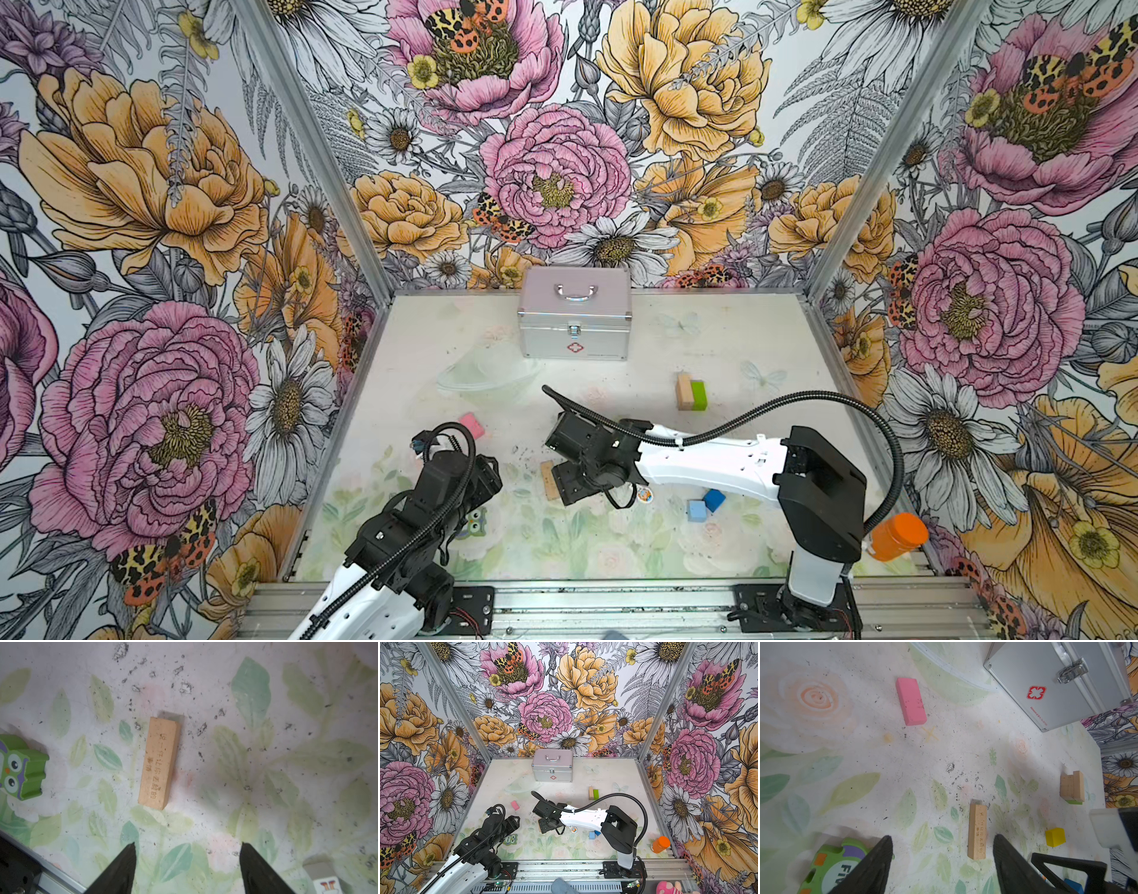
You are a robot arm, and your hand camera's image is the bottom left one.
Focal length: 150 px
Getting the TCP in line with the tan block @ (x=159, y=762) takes 2.3 centimeters to the left and 2.8 centimeters up.
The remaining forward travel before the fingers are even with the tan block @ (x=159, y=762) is 6.0 centimeters.
